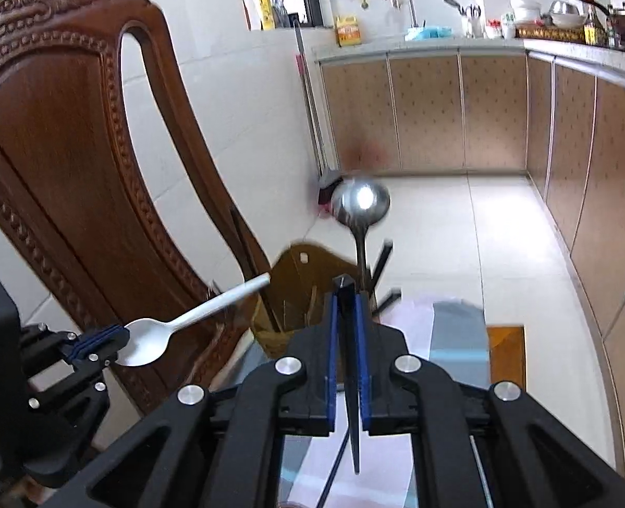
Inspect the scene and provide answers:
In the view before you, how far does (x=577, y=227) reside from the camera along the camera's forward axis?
0.830 m

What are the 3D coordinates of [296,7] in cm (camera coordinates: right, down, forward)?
(-14.8, -151.9, 156.9)

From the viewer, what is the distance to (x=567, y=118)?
80.9 centimetres

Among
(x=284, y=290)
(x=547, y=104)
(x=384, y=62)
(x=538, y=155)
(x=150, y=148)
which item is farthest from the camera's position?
(x=384, y=62)

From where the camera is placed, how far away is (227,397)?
77 mm

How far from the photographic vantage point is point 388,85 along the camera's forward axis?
4.898 feet

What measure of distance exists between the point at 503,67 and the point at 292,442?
5.690 ft

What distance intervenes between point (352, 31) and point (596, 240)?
1.891 metres

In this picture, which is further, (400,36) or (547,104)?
(400,36)

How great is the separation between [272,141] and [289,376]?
122.7 cm

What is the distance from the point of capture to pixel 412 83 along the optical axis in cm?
143.9

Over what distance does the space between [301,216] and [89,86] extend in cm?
122.8

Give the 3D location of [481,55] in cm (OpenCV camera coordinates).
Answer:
(82.5, -97.9, 120.5)

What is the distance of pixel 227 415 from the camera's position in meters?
0.071

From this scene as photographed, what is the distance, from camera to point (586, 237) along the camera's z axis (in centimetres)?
76.0

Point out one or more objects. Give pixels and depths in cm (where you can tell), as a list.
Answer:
- holder [295, 295]: 39.9 cm
- chair [66, 144]
- black chopstick [354, 451]

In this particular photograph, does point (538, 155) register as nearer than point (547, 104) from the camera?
No

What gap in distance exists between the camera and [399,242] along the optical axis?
4.378 feet
